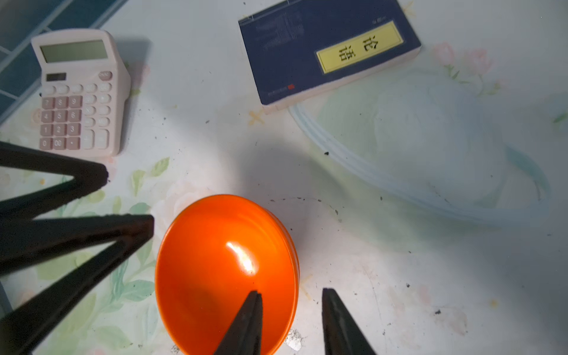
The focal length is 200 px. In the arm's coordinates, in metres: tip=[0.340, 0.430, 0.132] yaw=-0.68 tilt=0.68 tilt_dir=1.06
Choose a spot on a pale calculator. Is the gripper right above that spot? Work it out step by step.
Pale calculator: pixel (85, 78)
Going straight down, the gripper lands at: (304, 259)
Offset right in the picture ≈ -0.275 m
Offset up in the picture ≈ 0.202 m
Picture right, in the arm's axes = (cos(yaw), sin(yaw)) = (cos(-0.68), sin(-0.68)) = (0.778, -0.629)
Picture up, in the arm's axes = (-sin(yaw), cos(yaw)) = (0.629, 0.778)
Move = offset right * picture right + offset up * picture up = -0.275 * (0.778, -0.629) + 0.202 * (0.629, 0.778) = (-0.087, 0.330) m
Goal = tip + move = (0.340, 0.430) + (-0.087, 0.330) = (0.253, 0.760) m
Distance to move = sqrt((-0.087)^2 + 0.330^2) = 0.341 m
Lined up (within 0.02 m)? 0.341 >= 0.02, so no
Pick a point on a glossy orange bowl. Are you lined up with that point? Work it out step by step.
Glossy orange bowl: pixel (227, 252)
Going straight down, the gripper lands at: (304, 259)
Offset right in the picture ≈ -0.067 m
Offset up in the picture ≈ 0.009 m
Picture right, in the arm's axes = (cos(yaw), sin(yaw)) = (cos(-0.68), sin(-0.68)) = (0.778, -0.629)
Picture up, in the arm's axes = (-sin(yaw), cos(yaw)) = (0.629, 0.778)
Move = offset right * picture right + offset up * picture up = -0.067 * (0.778, -0.629) + 0.009 * (0.629, 0.778) = (-0.046, 0.049) m
Goal = tip + move = (0.340, 0.430) + (-0.046, 0.049) = (0.294, 0.479) m
Distance to move = sqrt((-0.046)^2 + 0.049^2) = 0.067 m
Lined up (within 0.02 m)? 0.067 >= 0.02, so no
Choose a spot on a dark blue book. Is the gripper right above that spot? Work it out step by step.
Dark blue book: pixel (316, 45)
Going straight down, the gripper lands at: (304, 259)
Offset right in the picture ≈ 0.018 m
Offset up in the picture ≈ 0.227 m
Picture right, in the arm's axes = (cos(yaw), sin(yaw)) = (cos(-0.68), sin(-0.68)) = (0.778, -0.629)
Picture up, in the arm's axes = (-sin(yaw), cos(yaw)) = (0.629, 0.778)
Move = offset right * picture right + offset up * picture up = 0.018 * (0.778, -0.629) + 0.227 * (0.629, 0.778) = (0.157, 0.165) m
Goal = tip + move = (0.340, 0.430) + (0.157, 0.165) = (0.497, 0.595) m
Distance to move = sqrt(0.157^2 + 0.165^2) = 0.228 m
Lined up (within 0.02 m)? 0.228 >= 0.02, so no
